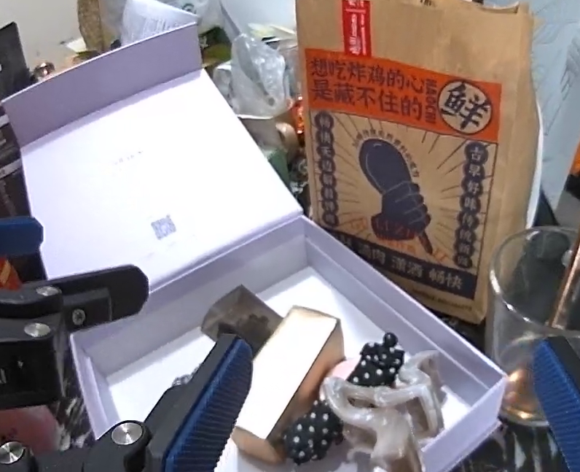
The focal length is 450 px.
Q1. does the camera sit more than 10 cm from pixel (396,396)
Reply YES or NO.
A1. YES

Q2. camera distance: pixel (473,80) less than pixel (575,441)? Reply YES or NO.
A2. NO

Q3. Judging by depth only, is pixel (418,67) nearer to the viewer than pixel (348,191)? Reply YES or NO.
A3. YES

Q4. Give the depth of pixel (513,78) relative to the camera.
A4. approx. 20.7 cm

Q5. depth from camera for pixel (449,438)
A5. approx. 21.0 cm

